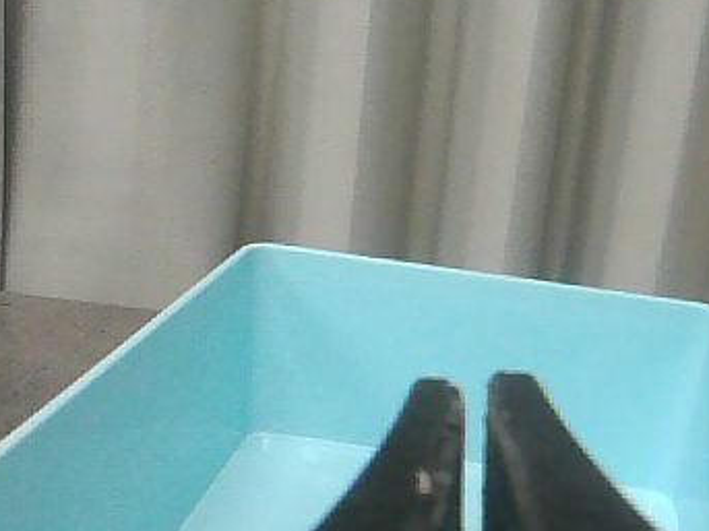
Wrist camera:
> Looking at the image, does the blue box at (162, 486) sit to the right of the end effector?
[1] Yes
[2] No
[2] No
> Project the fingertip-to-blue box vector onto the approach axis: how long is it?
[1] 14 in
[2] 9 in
[2] 9 in
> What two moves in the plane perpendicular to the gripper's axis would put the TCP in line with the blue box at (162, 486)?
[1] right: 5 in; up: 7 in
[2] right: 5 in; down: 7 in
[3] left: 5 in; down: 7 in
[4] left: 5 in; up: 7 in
[3] left: 5 in; down: 7 in
